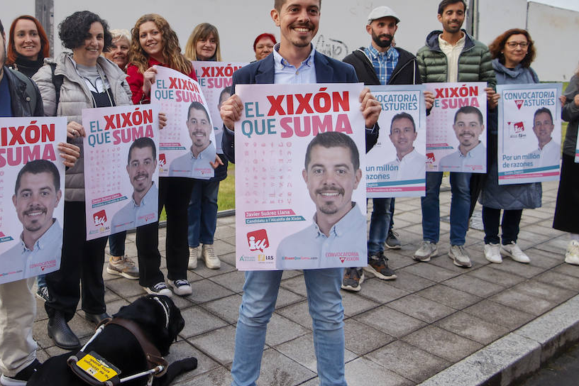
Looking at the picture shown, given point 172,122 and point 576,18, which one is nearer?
point 172,122

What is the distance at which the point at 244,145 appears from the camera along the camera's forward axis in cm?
248

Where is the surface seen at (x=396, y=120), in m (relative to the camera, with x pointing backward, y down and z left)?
(-4.89, -0.64, -0.92)

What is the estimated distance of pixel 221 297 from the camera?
14.7 ft

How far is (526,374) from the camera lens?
12.6 feet

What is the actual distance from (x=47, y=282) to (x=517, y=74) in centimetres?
463

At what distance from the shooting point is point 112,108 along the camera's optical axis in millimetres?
3316

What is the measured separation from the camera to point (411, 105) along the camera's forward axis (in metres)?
4.87

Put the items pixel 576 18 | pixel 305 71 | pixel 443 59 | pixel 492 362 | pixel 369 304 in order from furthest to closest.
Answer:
pixel 576 18
pixel 443 59
pixel 369 304
pixel 492 362
pixel 305 71

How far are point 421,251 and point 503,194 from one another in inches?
37.0

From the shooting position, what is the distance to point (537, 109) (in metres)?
5.46

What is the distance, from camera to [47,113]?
3238 millimetres

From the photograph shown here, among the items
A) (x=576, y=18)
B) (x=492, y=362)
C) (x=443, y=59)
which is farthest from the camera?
(x=576, y=18)

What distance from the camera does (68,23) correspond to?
10.9 feet

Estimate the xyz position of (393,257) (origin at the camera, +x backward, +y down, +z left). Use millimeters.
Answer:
(-5858, 660, -1047)

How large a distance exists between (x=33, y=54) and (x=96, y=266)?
1892 millimetres

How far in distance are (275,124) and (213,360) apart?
172 centimetres

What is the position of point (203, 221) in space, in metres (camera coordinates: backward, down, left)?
(-5.26, 0.27, 0.84)

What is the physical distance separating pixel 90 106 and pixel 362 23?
4960 millimetres

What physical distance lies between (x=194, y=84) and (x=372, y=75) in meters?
1.62

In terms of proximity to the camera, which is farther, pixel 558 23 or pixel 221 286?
pixel 558 23

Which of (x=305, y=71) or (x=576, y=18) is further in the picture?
(x=576, y=18)

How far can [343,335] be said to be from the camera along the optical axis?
8.51 feet
